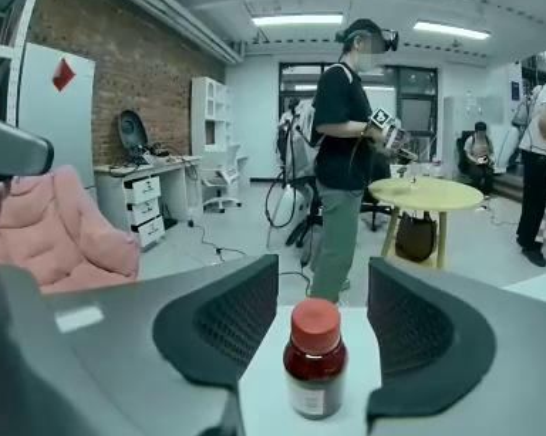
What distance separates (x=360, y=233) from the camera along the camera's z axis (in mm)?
2192

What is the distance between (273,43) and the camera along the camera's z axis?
3532mm

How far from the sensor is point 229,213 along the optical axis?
9.679ft

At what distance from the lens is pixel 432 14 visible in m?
1.638

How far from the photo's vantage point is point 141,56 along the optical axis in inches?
81.78

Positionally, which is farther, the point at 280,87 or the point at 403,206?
the point at 280,87

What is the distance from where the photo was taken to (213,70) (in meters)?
3.603

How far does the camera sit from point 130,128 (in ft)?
7.188

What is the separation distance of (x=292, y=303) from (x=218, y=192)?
2.169m

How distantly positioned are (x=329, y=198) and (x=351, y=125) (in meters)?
0.337

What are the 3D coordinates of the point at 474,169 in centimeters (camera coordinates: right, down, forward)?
(351.8, -64.5, 270.9)

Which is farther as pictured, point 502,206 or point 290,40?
point 290,40

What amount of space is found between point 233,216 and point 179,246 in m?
0.865

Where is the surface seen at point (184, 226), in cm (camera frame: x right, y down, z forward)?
(-104.2, 12.6, 259.3)

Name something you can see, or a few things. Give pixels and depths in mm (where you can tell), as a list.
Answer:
- small brown bottle [316,360]
- round yellow table [427,192]: 896 mm

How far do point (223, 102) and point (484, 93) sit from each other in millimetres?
5673

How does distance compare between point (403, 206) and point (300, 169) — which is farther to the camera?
point (300, 169)

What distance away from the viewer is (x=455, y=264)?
4.649 feet
